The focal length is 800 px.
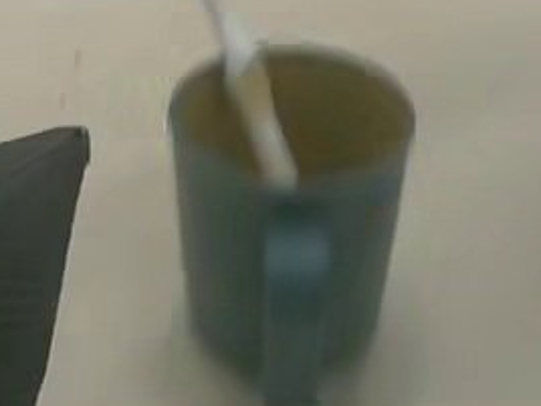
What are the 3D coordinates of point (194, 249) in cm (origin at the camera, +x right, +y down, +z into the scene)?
(-2.5, 1.5, 27.5)

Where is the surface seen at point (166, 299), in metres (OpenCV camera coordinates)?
(-0.039, 0.036, 0.306)

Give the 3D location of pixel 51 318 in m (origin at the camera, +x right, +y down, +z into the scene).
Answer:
(-0.024, 0.012, 0.089)

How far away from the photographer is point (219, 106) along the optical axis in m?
0.28

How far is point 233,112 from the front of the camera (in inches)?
11.26

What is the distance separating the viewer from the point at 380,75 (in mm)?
282

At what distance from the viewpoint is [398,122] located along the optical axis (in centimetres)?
27.9

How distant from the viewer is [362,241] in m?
0.26

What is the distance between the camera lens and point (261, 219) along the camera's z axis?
0.809ft

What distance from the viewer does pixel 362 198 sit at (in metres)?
0.25

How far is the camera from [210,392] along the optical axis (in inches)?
10.90

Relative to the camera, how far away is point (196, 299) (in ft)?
0.94
